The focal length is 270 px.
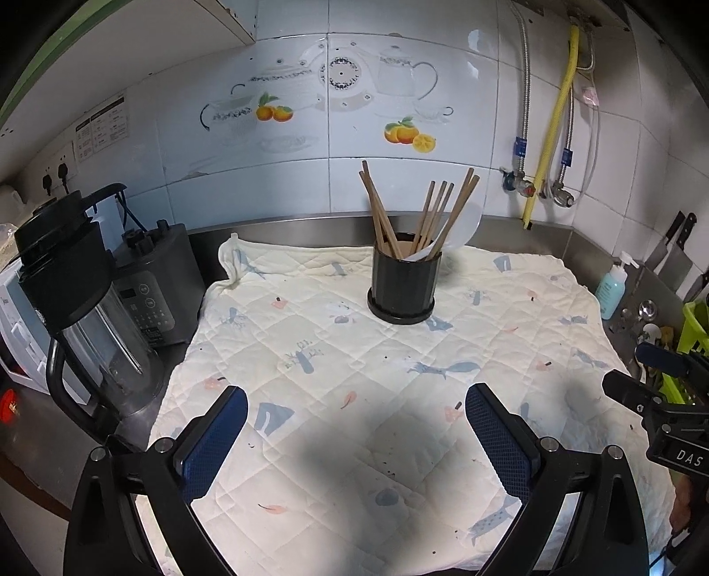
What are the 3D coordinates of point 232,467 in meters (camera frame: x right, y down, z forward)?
(-0.132, 0.173, 0.237)

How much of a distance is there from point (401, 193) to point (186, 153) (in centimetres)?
42.5

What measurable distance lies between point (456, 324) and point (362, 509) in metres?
0.310

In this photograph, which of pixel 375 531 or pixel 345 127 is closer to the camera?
pixel 375 531

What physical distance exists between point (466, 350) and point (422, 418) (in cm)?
13.5

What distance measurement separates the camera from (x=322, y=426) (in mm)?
286

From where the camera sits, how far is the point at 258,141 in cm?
39.5

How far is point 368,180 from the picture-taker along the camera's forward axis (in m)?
0.395

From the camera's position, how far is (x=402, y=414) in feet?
0.978

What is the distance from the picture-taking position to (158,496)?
0.139 ft

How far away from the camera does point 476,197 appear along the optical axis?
0.507 metres

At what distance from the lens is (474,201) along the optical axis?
0.513 metres

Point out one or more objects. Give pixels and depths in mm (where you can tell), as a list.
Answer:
- white quilted cloth (310, 355): 371 mm
- dark appliance (155, 283): 308 mm
- white spoon (463, 224): 351 mm
- black ribbed utensil holder (402, 287): 385 mm
- blender jug (83, 310)

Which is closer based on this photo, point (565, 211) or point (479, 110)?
point (479, 110)

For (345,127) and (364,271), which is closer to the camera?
(345,127)

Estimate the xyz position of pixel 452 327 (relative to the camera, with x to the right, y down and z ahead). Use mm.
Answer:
(156, 32, 417)

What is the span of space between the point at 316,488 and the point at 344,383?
5.43 inches

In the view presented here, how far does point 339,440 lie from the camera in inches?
10.76
